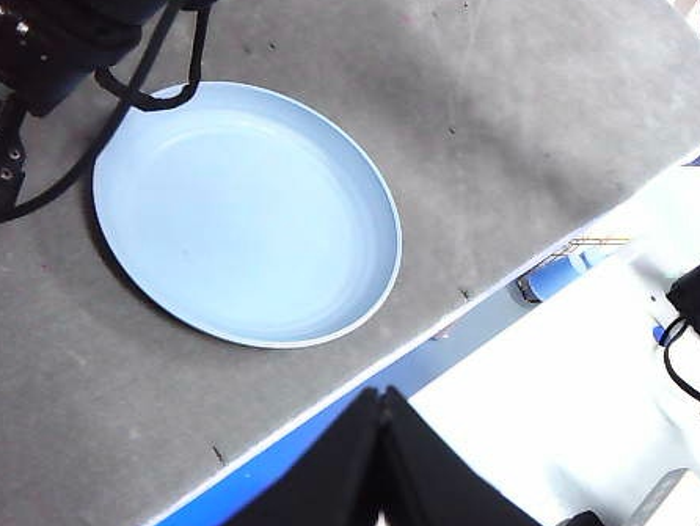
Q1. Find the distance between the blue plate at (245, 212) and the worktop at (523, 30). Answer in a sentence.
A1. The distance from the blue plate at (245, 212) to the worktop at (523, 30) is 40.7 cm.

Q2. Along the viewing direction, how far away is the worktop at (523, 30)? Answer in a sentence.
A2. The distance between the lens and the worktop at (523, 30) is 71.9 cm.

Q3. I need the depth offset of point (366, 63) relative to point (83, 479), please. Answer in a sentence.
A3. The distance from the camera to point (366, 63) exceeds that to point (83, 479) by 24.3 cm.

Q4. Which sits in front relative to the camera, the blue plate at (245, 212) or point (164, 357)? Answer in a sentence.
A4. Depth-wise, of the blue plate at (245, 212) and point (164, 357), the nearer is point (164, 357).

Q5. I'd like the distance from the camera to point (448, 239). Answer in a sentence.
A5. In camera coordinates, point (448, 239) has a depth of 53.3 cm.

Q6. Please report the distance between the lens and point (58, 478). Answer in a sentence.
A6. Relative to the camera, point (58, 478) sits at a depth of 34.7 cm.

